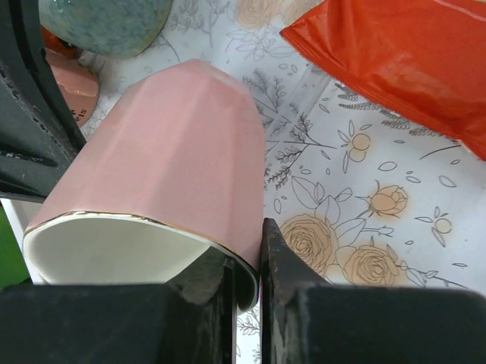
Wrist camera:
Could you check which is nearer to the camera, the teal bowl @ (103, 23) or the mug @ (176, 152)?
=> I'd say the mug.
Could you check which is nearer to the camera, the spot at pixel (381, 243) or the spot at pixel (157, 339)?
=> I'd say the spot at pixel (157, 339).
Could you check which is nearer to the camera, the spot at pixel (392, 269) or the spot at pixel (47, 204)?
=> I'd say the spot at pixel (47, 204).
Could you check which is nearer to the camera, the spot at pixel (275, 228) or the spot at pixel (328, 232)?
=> I'd say the spot at pixel (275, 228).
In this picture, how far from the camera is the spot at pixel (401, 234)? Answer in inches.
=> It's roughly 6.9 in from the lens.
